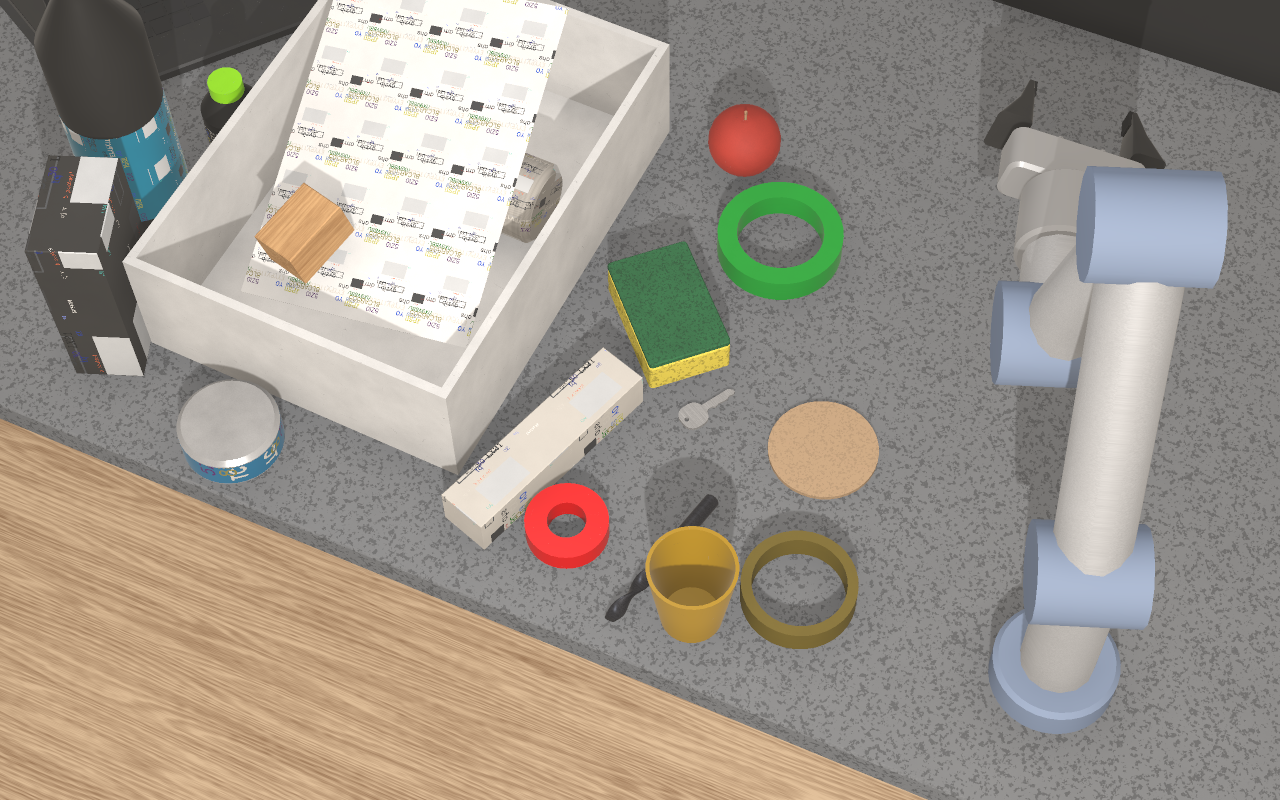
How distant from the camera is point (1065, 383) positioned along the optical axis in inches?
61.24

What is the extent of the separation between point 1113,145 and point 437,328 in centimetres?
64.7

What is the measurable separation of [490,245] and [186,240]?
26.6 centimetres

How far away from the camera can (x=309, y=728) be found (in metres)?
2.528

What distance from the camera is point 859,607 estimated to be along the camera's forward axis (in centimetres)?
174.9

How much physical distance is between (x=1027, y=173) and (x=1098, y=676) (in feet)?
1.270

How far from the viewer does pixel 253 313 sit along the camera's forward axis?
5.769ft

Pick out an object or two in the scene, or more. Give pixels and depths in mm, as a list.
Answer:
- can (230,431): 1800 mm

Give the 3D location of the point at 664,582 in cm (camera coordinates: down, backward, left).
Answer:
(14.4, -173.1, -1.9)

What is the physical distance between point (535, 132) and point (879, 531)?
50.3 centimetres

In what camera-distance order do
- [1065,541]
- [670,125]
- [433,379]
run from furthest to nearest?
[670,125] → [433,379] → [1065,541]

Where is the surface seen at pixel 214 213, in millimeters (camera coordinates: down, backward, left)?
(-160, -1887, 365)

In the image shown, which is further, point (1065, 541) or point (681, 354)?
point (681, 354)

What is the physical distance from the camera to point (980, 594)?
1.754 meters

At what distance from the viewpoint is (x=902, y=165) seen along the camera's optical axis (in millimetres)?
1980

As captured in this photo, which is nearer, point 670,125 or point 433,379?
point 433,379

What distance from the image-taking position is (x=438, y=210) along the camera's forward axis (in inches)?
71.71

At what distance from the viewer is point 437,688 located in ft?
8.373
